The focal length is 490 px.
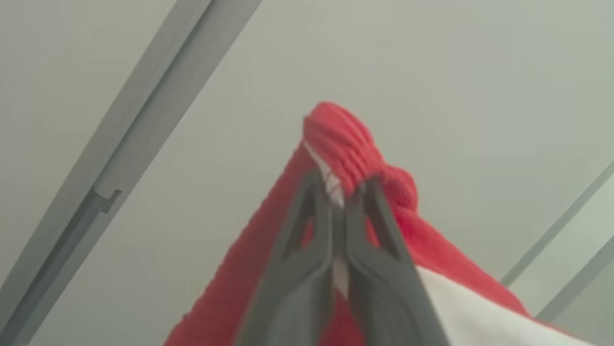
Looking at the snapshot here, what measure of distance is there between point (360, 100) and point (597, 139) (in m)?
0.691

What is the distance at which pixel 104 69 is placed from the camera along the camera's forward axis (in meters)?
0.458

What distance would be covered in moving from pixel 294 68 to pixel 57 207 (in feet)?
0.947

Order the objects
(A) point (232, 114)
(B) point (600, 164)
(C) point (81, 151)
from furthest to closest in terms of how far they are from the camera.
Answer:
(B) point (600, 164), (A) point (232, 114), (C) point (81, 151)

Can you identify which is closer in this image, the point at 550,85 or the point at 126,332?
the point at 126,332

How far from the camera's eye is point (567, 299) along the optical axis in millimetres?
1096

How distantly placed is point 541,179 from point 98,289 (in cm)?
84.9

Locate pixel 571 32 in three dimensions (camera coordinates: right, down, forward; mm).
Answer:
(434, -230, 757)

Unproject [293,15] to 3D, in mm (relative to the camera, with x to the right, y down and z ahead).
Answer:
(-14, -168, 520)

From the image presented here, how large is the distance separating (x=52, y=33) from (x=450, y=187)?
2.156 ft

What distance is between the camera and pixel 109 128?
499mm

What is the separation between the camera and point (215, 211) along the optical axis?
629mm

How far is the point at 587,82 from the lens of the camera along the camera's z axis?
2.852ft

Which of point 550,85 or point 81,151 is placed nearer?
point 81,151

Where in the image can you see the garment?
(357, 151)

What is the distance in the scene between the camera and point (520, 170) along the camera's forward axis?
938 millimetres

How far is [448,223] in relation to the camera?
3.016 ft

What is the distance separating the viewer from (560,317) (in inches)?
43.06
